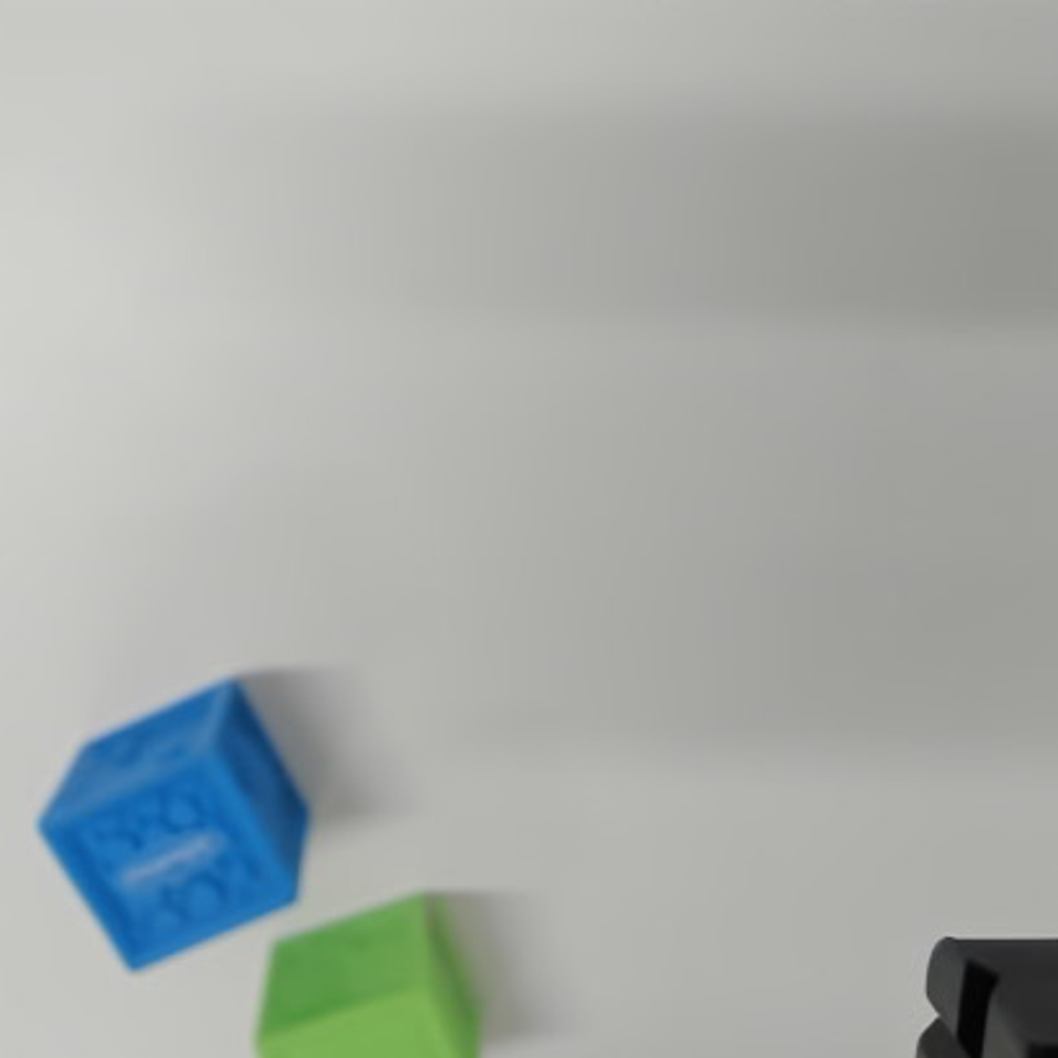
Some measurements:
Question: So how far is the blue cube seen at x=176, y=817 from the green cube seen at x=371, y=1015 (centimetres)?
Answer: It's about 8.2 centimetres.

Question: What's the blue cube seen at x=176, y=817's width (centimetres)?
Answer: Something like 6.9 centimetres.

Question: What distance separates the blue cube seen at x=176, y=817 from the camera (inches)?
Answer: It's about 14.1 inches away.

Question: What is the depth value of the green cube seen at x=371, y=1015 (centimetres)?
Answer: It's roughly 37.8 centimetres from the lens.

